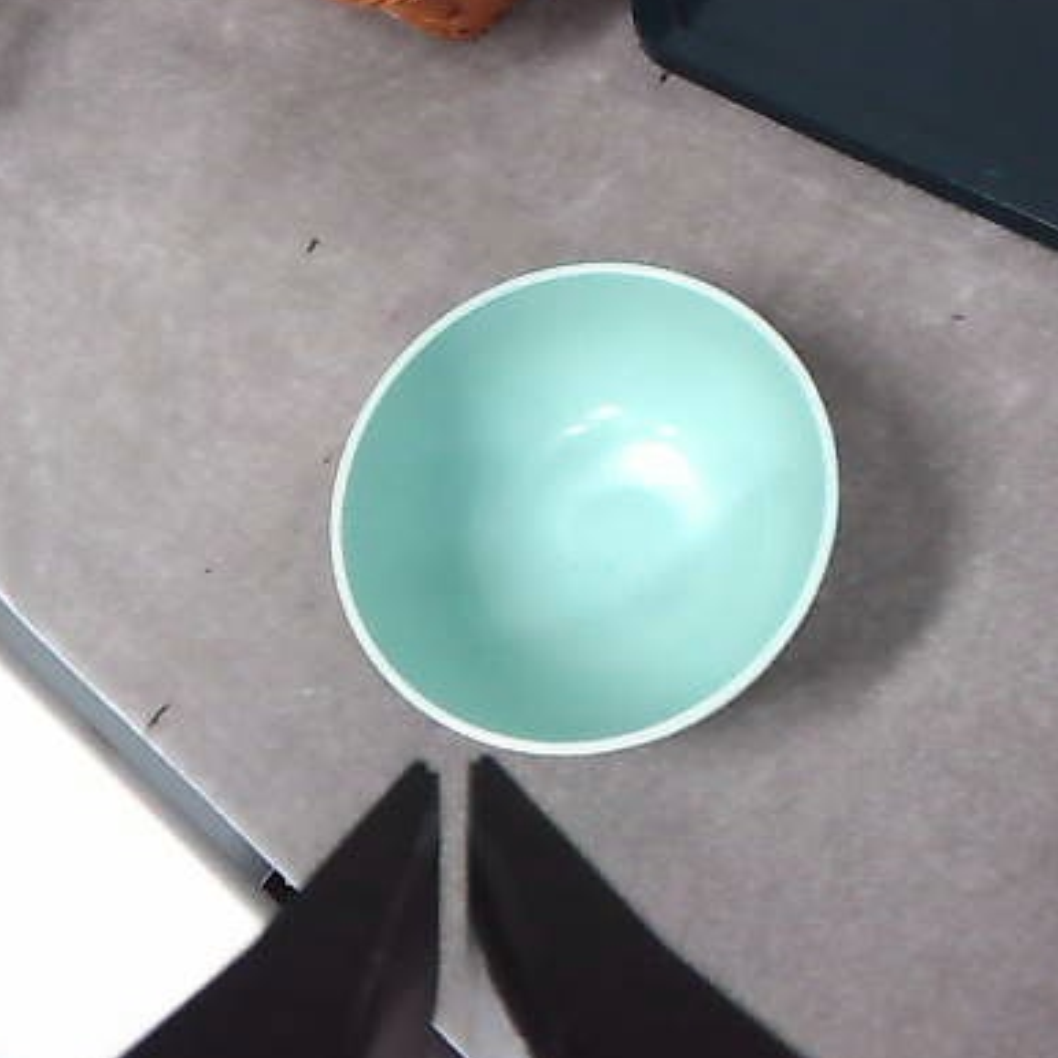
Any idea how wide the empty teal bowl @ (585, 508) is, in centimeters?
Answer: 12.4 cm
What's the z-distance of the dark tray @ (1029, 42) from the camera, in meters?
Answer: 0.338 m
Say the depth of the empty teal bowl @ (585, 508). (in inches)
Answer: 13.5 in
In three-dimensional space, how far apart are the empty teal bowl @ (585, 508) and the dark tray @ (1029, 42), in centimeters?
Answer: 17.5 cm
